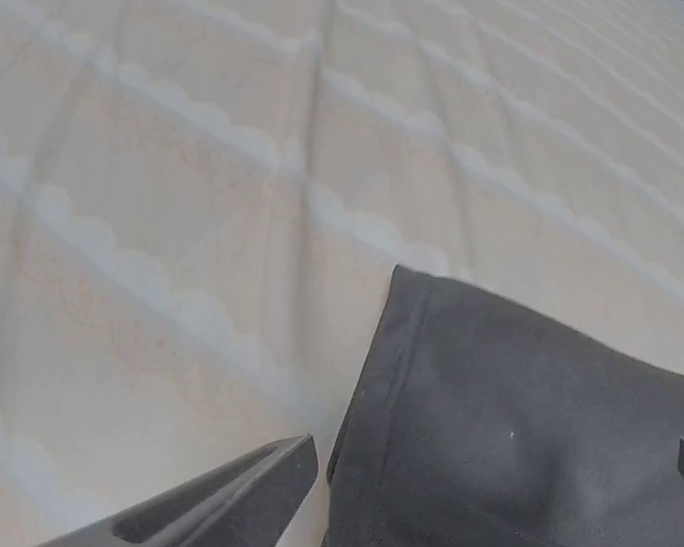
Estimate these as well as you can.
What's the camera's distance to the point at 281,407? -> Estimated at 13.8 centimetres.
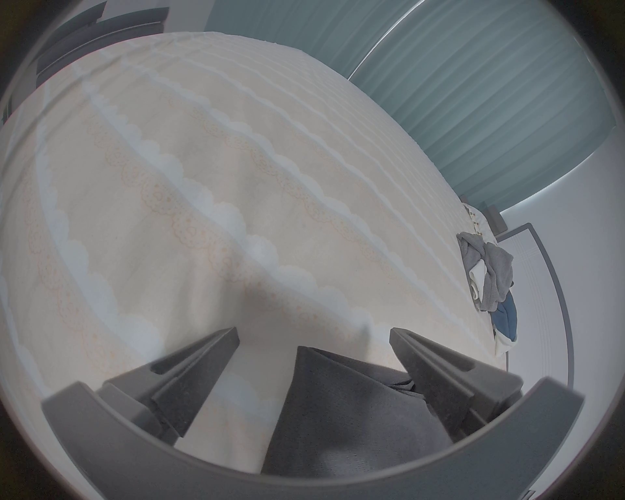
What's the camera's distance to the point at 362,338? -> Estimated at 10.7 centimetres.
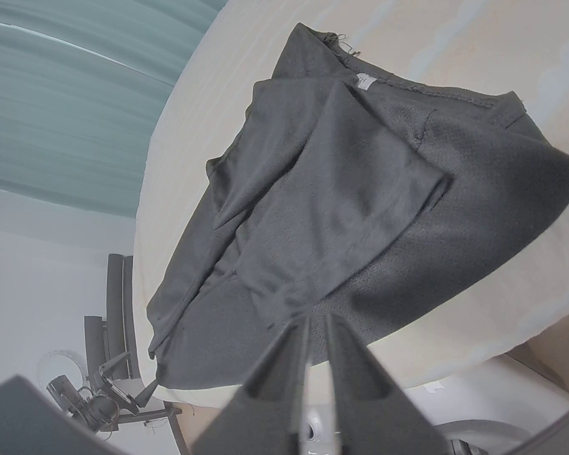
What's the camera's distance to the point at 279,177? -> Estimated at 16.7 centimetres.
